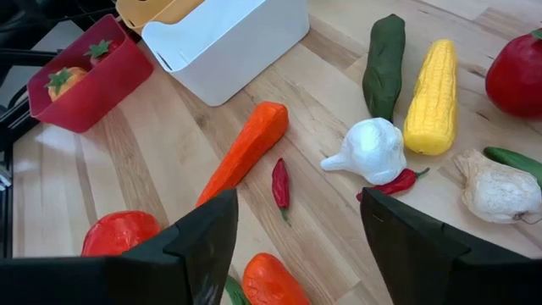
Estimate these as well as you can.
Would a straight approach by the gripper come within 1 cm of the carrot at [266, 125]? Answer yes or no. no
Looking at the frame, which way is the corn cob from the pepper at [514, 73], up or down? down
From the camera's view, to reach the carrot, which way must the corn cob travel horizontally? left
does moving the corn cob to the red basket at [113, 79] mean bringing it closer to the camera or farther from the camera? farther
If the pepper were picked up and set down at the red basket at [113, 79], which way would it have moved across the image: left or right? left
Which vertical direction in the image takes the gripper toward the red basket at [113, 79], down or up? up
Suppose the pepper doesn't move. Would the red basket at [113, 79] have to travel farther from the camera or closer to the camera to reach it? closer
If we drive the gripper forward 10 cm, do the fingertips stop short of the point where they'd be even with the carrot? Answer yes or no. yes
